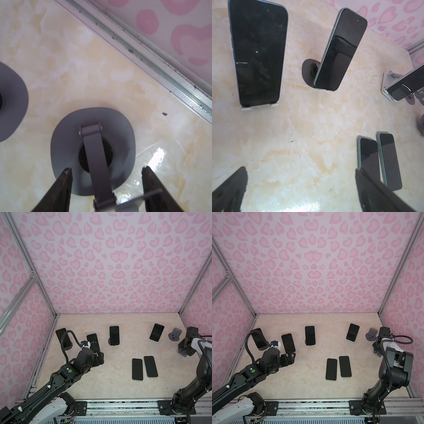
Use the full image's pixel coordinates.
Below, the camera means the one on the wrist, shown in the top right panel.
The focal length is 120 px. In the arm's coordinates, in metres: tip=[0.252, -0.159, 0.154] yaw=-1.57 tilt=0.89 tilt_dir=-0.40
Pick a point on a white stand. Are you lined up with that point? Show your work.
White stand: pixel (246, 108)
Where the gripper would land if lowered vertically: (265, 161)
Offset right in the image ≈ -0.043 m
Offset up in the image ≈ 0.082 m
Image right, in the arm's axes = (cos(yaw), sin(yaw)) = (cos(-1.57), sin(-1.57)) = (0.001, -1.000)
Image up, in the arm's axes = (-sin(yaw), cos(yaw)) = (1.000, 0.001)
Move = offset right × image right + offset up × image up = -0.043 × (0.001, -1.000) + 0.082 × (1.000, 0.001) = (0.082, 0.043) m
New position = tip + move = (0.252, -0.159) + (0.082, 0.043) = (0.334, -0.116) m
Length of the move = √(0.082² + 0.043²) = 0.093 m
Lined up (within 0.02 m)? 0.093 ≥ 0.02, so no
